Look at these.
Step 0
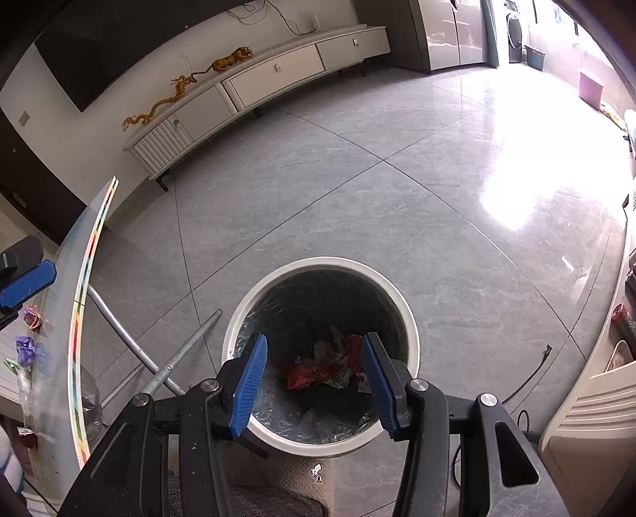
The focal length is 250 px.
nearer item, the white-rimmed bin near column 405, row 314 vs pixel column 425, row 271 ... The white-rimmed bin near column 405, row 314.
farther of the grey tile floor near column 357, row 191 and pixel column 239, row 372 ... The grey tile floor near column 357, row 191.
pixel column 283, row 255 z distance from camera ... 69 centimetres.
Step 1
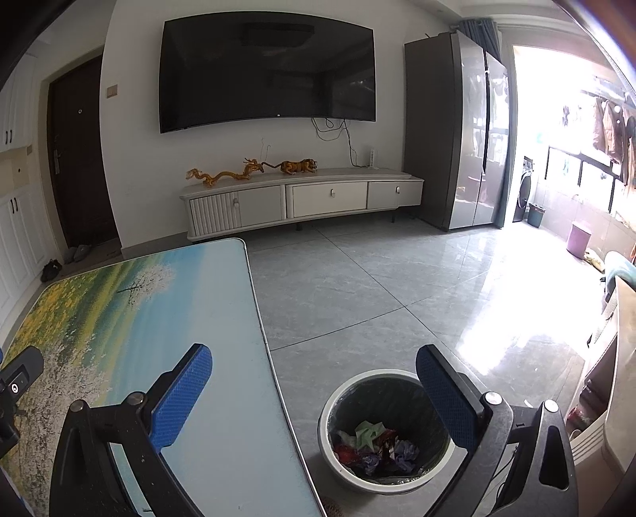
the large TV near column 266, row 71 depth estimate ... 115 centimetres.
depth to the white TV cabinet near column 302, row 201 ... 151 centimetres.
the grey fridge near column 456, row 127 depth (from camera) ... 133 centimetres.
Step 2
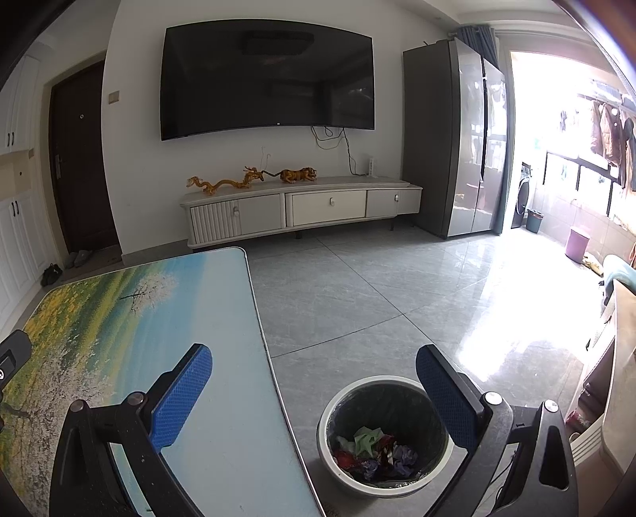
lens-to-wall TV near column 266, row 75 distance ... 118 centimetres.
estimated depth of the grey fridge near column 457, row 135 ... 135 centimetres.
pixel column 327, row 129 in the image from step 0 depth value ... 97 centimetres.
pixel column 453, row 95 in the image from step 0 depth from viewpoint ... 90 centimetres.
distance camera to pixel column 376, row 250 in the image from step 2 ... 159 centimetres.
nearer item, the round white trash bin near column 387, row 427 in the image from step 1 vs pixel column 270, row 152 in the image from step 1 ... The round white trash bin near column 387, row 427 in the image from step 1.
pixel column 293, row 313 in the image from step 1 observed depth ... 99 centimetres.
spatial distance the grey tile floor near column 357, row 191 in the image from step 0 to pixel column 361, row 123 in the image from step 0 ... 47 centimetres.
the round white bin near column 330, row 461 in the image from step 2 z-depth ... 30 centimetres.
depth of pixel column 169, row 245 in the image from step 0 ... 92 centimetres.
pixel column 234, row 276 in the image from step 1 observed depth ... 37 centimetres.
